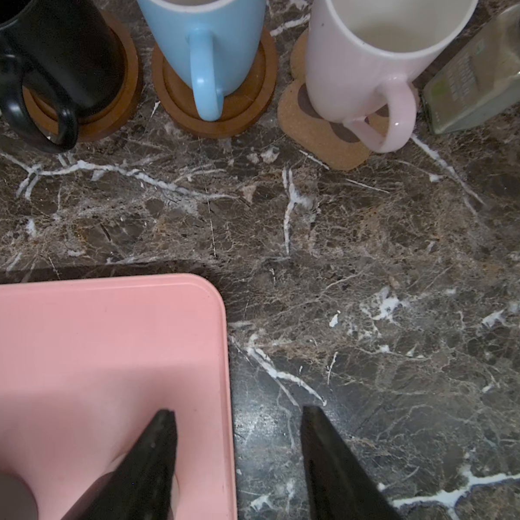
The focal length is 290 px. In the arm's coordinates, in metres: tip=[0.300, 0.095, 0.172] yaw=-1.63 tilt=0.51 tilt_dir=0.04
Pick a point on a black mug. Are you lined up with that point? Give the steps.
Black mug: at (58, 49)
Spot straight below the gripper: (245, 328)
Gap right in the image: about -0.118 m
Gap up in the image: about 0.179 m
Image right, in the arm's axes = (cos(yaw), sin(yaw)) = (cos(-1.63), sin(-1.63)) = (-0.059, -0.998)
Image up, in the arm's axes = (-sin(yaw), cos(yaw)) = (0.998, -0.059)
Move = gap right * image right + gap up * image up = -0.118 * (-0.059, -0.998) + 0.179 * (0.998, -0.059) = (0.186, 0.107) m
New position = tip + move = (0.300, 0.095) + (0.186, 0.107) = (0.486, 0.202) m
Distance to move = sqrt(0.186^2 + 0.107^2) = 0.215 m
Lined up (within 0.02 m)? 0.215 >= 0.02, so no
